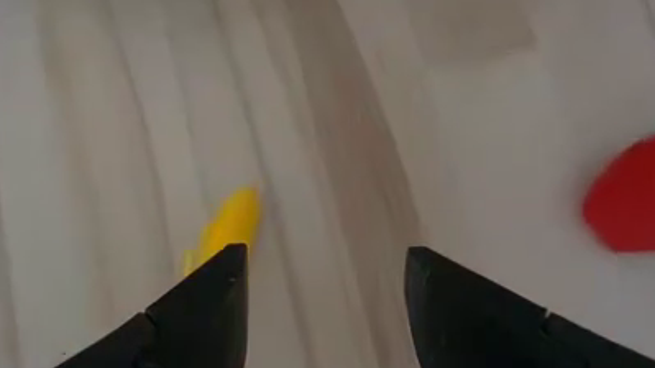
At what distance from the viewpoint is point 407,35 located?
0.680 ft

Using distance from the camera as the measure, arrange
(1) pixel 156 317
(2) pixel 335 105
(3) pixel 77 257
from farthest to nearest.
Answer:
(2) pixel 335 105
(3) pixel 77 257
(1) pixel 156 317

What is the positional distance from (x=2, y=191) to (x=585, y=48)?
225 mm

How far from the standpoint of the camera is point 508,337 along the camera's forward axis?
0.070 meters

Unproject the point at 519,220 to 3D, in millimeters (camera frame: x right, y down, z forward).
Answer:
(69, 13, 199)

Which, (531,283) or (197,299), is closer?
(197,299)

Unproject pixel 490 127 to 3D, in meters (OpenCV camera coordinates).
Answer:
(0.060, -0.021, 0.205)

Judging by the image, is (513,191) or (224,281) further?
(513,191)

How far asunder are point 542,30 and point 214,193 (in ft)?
0.466

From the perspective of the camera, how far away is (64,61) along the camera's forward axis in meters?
0.188

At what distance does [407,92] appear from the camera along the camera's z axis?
0.203 metres

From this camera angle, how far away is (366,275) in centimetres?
18.8

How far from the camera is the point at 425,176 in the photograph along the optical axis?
19.8 centimetres

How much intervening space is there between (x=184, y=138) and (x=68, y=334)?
0.078m

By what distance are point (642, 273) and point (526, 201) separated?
0.160ft

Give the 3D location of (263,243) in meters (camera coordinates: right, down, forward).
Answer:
(-0.023, 0.021, 0.186)

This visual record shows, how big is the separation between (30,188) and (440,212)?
0.147m

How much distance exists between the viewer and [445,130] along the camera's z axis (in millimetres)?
202

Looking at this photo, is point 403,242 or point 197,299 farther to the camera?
point 403,242

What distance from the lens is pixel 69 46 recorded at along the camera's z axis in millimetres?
189

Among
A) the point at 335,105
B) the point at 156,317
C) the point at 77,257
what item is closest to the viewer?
the point at 156,317

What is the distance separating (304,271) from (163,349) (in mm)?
125

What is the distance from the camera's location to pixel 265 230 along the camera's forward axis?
186 mm
